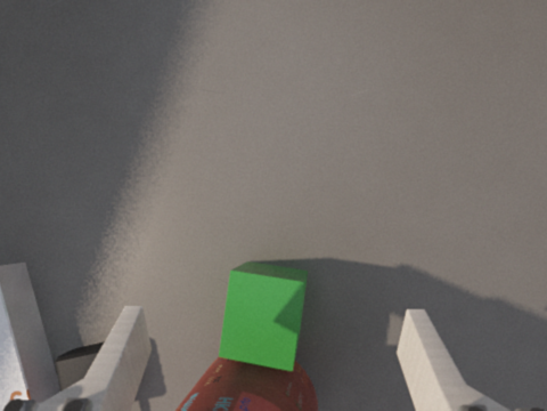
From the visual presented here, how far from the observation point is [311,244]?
0.214 m

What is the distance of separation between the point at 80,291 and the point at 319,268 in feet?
0.471

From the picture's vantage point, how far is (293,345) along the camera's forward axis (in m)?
0.173

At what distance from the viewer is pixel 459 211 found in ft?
0.673

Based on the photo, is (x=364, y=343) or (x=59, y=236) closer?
(x=364, y=343)

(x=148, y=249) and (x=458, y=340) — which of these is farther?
(x=148, y=249)

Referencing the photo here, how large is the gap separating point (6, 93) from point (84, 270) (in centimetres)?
12.4

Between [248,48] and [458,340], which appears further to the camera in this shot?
[248,48]

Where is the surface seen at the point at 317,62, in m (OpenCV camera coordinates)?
(0.025, -0.080, 0.218)

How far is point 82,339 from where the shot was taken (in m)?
0.229

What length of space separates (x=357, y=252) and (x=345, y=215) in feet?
0.070

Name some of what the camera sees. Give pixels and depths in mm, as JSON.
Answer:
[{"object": "block", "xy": [263, 314], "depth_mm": 175}]

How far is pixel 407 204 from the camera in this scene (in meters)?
0.209

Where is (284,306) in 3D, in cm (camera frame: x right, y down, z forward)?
(0.5, 4.5, 17.4)

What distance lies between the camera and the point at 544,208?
0.656ft

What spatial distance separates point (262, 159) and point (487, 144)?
0.390ft

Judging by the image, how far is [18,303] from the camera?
0.220 metres

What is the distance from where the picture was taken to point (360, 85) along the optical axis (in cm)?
21.4
